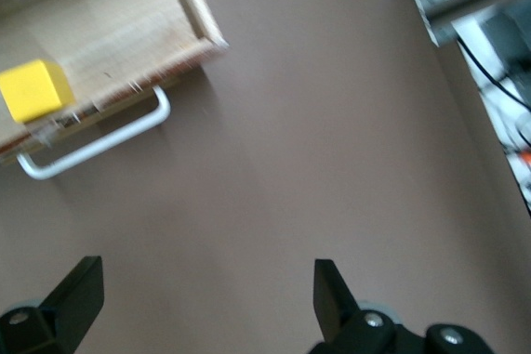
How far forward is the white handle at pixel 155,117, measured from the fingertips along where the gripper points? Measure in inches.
9.1 in.
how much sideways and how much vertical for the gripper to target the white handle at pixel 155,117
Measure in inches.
Left: 2.9 in; up: 2.1 in.
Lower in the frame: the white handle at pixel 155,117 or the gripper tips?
The gripper tips.
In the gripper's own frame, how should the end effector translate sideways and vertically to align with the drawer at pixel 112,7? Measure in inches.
Left: 4.8 in; up: 6.9 in.
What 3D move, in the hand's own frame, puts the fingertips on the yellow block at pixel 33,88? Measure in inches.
Left: 7.3 in; up: 3.3 in; forward: 7.8 in.
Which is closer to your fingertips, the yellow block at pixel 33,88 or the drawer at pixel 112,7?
The yellow block.
